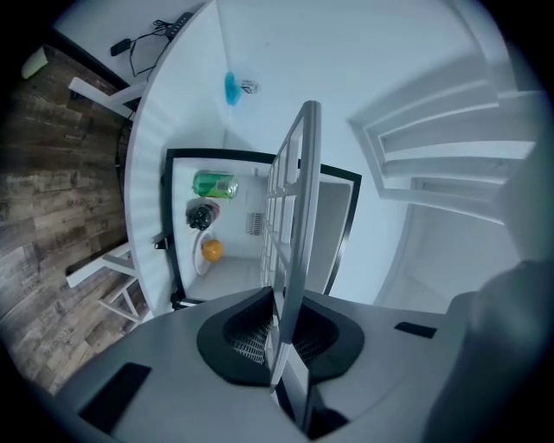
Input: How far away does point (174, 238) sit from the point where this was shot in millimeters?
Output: 261 mm
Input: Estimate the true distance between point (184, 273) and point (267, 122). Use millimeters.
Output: 842 mm
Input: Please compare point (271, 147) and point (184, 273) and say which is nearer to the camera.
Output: Point (184, 273)
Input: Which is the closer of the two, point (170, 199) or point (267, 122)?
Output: Point (170, 199)
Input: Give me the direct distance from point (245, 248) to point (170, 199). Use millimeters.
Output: 334 mm
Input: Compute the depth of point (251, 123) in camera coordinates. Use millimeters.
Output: 650 mm
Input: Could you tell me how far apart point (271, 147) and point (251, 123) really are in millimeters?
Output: 190 mm
